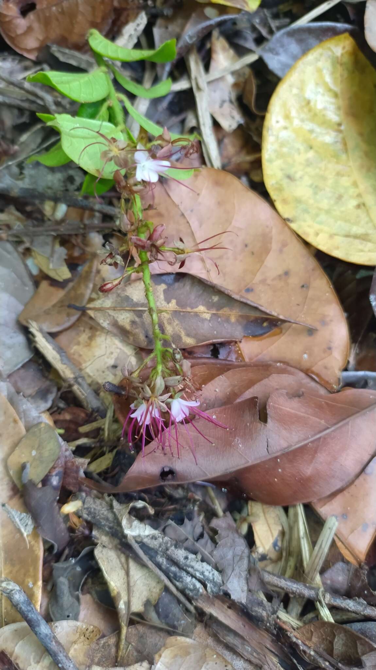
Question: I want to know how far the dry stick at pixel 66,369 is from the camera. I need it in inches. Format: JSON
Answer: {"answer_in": 10.7}

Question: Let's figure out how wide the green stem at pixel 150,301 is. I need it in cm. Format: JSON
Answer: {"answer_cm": 0.3}

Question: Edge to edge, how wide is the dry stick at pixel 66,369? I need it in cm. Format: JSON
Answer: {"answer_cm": 0.8}

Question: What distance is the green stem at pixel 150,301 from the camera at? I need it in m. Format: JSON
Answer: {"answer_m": 0.231}

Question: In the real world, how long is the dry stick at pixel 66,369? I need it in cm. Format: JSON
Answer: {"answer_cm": 5.8}

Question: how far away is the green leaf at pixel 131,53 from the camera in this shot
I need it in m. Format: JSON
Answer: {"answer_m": 0.259}

